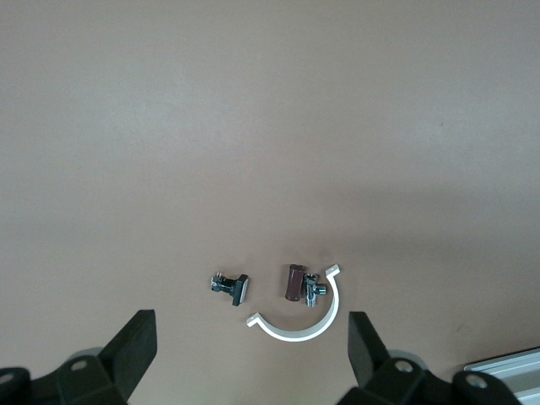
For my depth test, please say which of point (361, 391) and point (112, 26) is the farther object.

Point (112, 26).

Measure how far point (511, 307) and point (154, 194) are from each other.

69.6 centimetres.

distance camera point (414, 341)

62.6 centimetres.

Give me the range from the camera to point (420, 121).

55.4 centimetres.

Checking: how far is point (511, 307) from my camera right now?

61.2 centimetres.

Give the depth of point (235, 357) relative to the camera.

63.7 centimetres.

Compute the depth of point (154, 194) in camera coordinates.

58.3 centimetres.

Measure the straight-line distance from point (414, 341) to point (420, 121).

41.1 centimetres.

